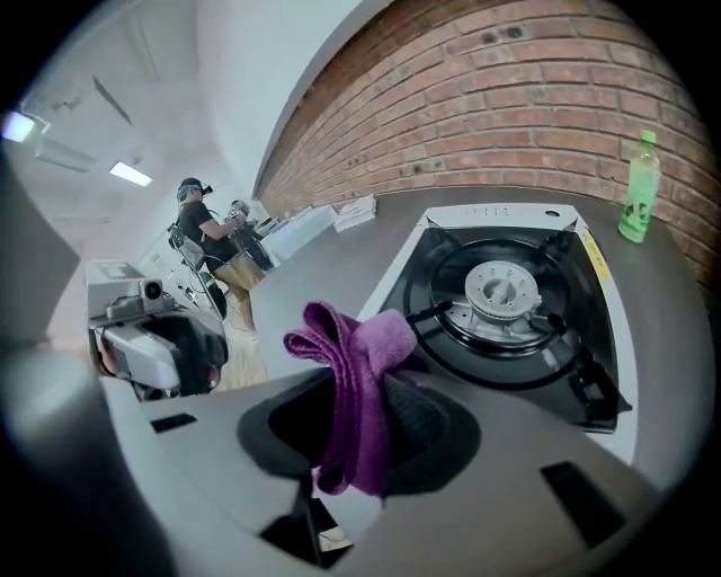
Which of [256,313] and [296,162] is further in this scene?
[296,162]

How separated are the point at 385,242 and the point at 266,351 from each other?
1.313ft

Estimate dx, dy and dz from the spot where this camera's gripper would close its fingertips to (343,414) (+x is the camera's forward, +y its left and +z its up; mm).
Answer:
(-28, 1, -16)

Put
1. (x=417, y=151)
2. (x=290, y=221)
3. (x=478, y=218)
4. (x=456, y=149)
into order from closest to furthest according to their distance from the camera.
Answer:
(x=478, y=218) → (x=456, y=149) → (x=417, y=151) → (x=290, y=221)

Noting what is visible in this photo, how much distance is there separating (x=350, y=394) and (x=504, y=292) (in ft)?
0.520

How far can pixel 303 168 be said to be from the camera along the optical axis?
1.209 meters

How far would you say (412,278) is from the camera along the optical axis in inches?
7.48

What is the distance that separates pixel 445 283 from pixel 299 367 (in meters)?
0.265

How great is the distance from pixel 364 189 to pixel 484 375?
1.038 meters

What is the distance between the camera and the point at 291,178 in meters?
1.491

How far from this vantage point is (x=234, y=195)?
9.711 feet

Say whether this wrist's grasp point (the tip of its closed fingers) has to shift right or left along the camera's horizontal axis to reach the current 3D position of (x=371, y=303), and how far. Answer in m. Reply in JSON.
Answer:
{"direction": "right", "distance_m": 0.022}

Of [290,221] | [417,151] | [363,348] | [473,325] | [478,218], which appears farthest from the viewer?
[290,221]

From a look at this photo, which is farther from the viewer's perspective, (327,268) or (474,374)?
(327,268)

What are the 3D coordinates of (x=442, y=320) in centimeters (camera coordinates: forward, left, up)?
(13.7, -7.3, -3.1)

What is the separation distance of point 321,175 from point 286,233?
518 mm

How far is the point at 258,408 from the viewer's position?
50 mm

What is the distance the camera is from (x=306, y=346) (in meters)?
0.104

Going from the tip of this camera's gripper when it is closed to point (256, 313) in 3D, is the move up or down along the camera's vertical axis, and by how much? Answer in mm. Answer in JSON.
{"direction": "down", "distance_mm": 40}

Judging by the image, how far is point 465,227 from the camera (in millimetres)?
210

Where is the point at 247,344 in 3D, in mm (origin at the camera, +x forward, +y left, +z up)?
(1834, 1377, -735)

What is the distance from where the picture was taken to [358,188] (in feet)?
3.107

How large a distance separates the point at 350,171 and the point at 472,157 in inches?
26.66

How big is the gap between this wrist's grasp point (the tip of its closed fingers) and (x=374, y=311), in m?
0.082

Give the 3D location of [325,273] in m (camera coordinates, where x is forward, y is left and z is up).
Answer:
(0.475, 0.094, 0.034)

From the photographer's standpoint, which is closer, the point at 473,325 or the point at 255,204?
the point at 473,325

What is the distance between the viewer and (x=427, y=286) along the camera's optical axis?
171 millimetres
